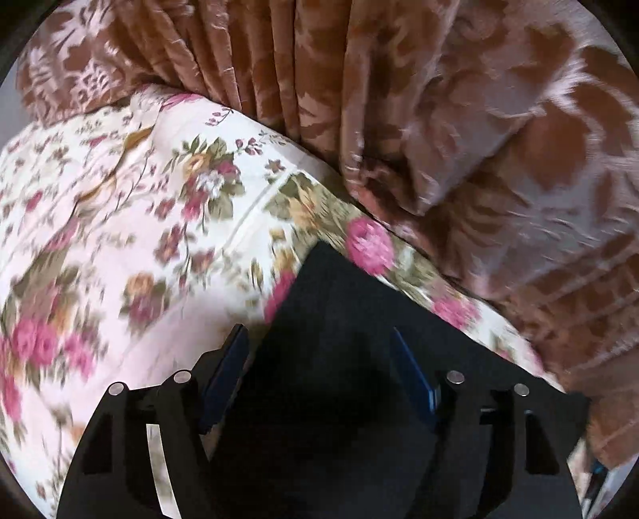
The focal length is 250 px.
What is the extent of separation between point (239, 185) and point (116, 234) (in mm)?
104

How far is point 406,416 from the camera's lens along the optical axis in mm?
139

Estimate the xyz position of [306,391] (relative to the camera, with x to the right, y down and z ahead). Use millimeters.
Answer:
(-8, 74, 135)

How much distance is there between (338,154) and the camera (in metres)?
0.19

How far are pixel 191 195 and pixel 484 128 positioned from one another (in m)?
0.20

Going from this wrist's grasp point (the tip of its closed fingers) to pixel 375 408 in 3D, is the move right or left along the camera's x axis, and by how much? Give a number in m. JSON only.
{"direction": "right", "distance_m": 0.036}

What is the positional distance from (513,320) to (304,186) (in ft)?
1.07

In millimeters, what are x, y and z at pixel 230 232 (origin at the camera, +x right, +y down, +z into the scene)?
(-61, -24, 160)

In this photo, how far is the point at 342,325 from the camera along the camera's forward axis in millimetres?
156

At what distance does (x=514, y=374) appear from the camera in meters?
0.19

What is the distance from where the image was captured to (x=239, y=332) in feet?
0.34

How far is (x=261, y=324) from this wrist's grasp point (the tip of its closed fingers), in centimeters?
4.2

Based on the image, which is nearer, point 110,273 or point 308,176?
point 110,273

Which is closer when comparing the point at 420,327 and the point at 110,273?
the point at 110,273

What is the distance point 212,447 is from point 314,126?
0.778 feet

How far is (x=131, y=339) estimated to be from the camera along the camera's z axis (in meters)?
0.12

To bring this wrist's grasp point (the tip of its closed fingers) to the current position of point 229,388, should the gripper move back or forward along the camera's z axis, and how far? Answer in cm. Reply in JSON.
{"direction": "back", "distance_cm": 4.7}

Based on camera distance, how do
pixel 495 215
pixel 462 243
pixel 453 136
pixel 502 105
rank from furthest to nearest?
pixel 462 243
pixel 495 215
pixel 453 136
pixel 502 105

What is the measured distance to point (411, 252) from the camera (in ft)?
0.77

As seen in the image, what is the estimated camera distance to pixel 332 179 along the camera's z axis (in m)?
0.21

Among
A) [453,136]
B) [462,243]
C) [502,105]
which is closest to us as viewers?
[502,105]

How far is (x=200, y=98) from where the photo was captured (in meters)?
0.17

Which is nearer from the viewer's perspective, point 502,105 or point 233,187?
point 502,105

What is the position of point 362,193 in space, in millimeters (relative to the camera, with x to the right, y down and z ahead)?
(37, -64, 205)

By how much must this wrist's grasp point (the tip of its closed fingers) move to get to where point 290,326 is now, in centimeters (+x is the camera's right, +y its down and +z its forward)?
(-1.8, 0.2, 1.7)

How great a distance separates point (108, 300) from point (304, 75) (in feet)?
0.66

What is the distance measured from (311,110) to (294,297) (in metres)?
0.14
